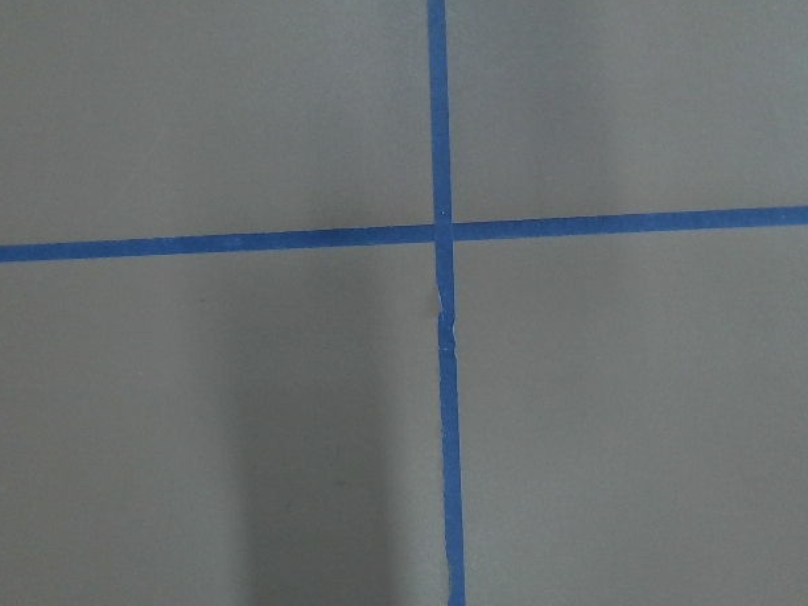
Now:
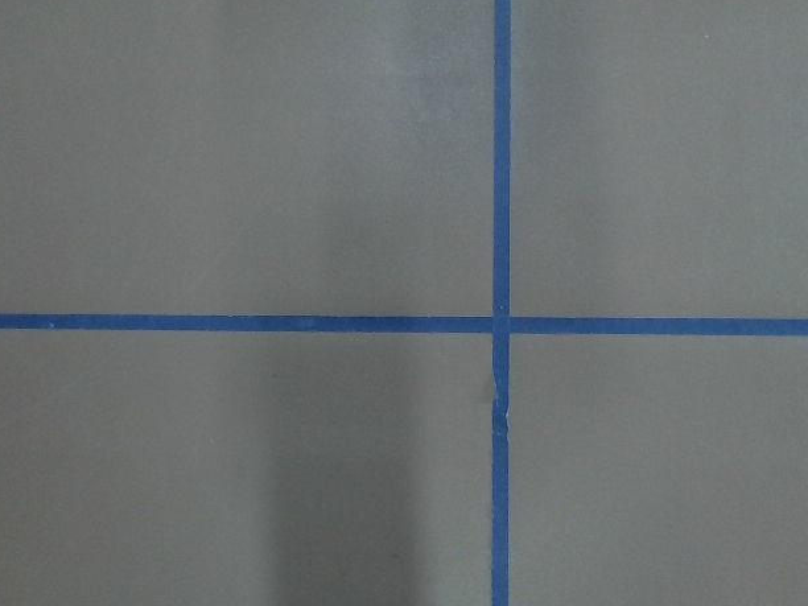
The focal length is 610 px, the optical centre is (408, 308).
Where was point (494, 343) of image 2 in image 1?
[437, 253]
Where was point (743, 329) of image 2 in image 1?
[706, 222]
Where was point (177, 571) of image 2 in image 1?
[114, 511]
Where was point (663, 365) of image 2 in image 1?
[619, 266]
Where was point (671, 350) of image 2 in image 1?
[628, 249]
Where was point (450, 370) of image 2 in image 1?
[391, 284]
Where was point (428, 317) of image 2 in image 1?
[364, 228]
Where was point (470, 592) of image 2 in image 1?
[422, 516]
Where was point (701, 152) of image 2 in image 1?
[656, 28]
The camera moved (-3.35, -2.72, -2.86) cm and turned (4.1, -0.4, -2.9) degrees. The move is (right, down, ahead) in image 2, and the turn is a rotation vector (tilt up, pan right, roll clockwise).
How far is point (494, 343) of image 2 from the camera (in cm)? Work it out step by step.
Match in image 1: (437, 253)
Lens distortion: small
Corrected for the turn = (437, 253) rotated by (-4.1, 0.4, 2.9) degrees = (443, 298)
Parallax in x = 443 - 494 = -51 px
Pixels from centre = 443 - 408 = 35 px
Depth = (focal length × move right - pixels from centre × move ahead) / parallax = (610 × (-3.35) - 35 × (-2.86)) / (-51) = (-2043.5 - (-100.1)) / (-51) = -1943.4 / (-51) = 38.1 cm
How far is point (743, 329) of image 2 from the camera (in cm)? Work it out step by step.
Match in image 1: (706, 222)
Lens distortion: small
Corrected for the turn = (706, 222) rotated by (-4.1, 0.4, 2.9) degrees = (712, 281)
Parallax in y = 281 - 329 = -48 px
Pixels from centre = 281 - 308 = -27 px
Depth = (focal length × move down - pixels from centre × move ahead) / parallax = (610 × (-2.72) - (-27) × (-2.86)) / (-48) = (-1659.2 - 77.22) / (-48) = -1736.42 / (-48) = 36.2 cm
